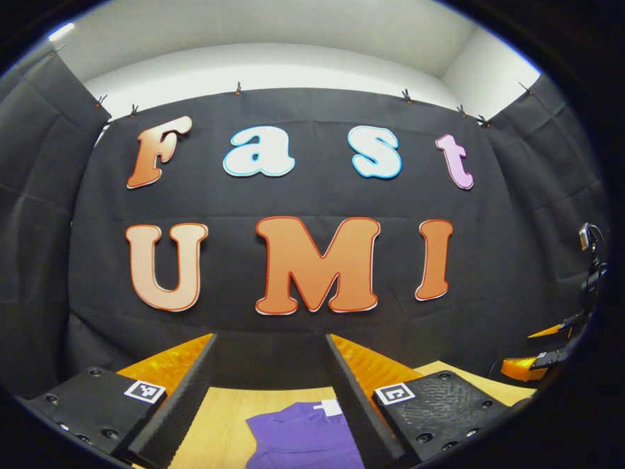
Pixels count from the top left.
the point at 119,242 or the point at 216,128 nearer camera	point at 119,242
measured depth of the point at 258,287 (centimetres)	66.2
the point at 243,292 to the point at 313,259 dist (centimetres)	24.9
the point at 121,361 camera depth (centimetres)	51.9
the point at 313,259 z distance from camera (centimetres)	67.3
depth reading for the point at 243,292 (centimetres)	65.5
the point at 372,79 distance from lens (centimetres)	101.0
